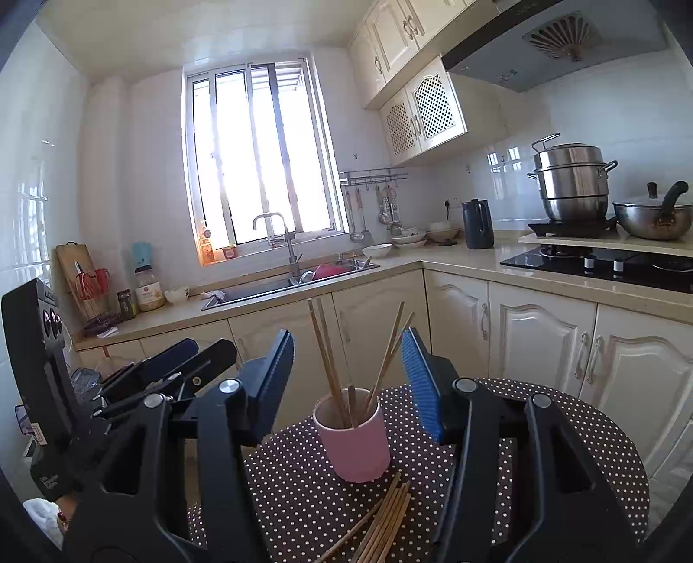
More than 1.9 m between the camera and the surface at column 406, row 290? Answer yes or no.
No.
Checking: how far is the surface at column 169, row 182 from my camera right now? In m, please. Just the number.
1.28
Depth ordering question: the surface at column 283, row 344 in front of the surface at column 392, row 103 relative to the camera? Answer yes or no.
Yes.
What's the camera depth reading for the surface at column 254, row 61? In m, please. Just the number.
1.41
From the camera, how far is the surface at column 173, row 405? In m, please. Just the number.
0.06
